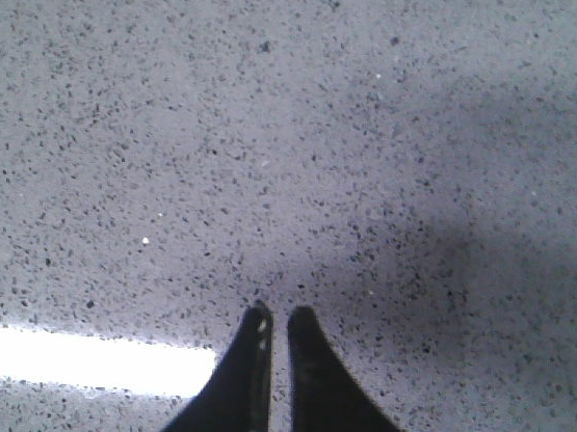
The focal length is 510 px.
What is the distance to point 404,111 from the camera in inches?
9.15

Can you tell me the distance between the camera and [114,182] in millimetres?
228

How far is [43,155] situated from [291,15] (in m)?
0.131

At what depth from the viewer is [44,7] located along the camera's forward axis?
9.26 inches

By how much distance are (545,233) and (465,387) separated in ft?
0.249

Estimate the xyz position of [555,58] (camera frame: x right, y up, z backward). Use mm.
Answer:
(121, 72, -235)

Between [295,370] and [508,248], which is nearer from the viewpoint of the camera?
[295,370]

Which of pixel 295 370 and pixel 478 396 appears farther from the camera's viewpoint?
pixel 478 396

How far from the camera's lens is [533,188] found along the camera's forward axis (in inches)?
9.05

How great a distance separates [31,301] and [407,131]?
18.3cm

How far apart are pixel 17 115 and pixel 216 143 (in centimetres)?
9.2

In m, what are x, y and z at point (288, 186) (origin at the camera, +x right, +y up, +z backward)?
(0.000, 0.013, -0.229)

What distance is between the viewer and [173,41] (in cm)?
23.4

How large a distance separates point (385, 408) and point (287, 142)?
12.3cm

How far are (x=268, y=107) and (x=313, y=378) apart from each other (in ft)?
0.550

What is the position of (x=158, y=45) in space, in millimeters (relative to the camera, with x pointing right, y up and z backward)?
(-60, 79, -234)

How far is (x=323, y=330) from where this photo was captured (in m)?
0.223

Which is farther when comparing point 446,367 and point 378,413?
point 446,367

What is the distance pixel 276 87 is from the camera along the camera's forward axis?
0.233m

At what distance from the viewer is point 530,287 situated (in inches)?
8.89

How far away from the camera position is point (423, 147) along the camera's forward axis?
23.1cm
